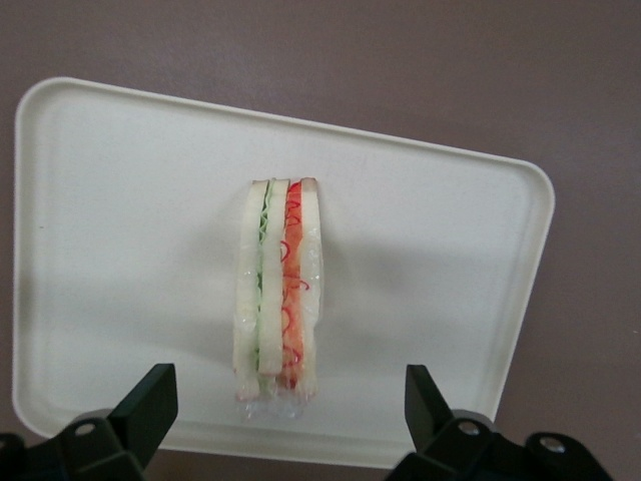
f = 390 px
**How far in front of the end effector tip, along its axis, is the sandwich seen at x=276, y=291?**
0.058 m

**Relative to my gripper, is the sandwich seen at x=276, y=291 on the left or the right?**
left

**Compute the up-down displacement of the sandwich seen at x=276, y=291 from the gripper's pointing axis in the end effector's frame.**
up 0.018 m

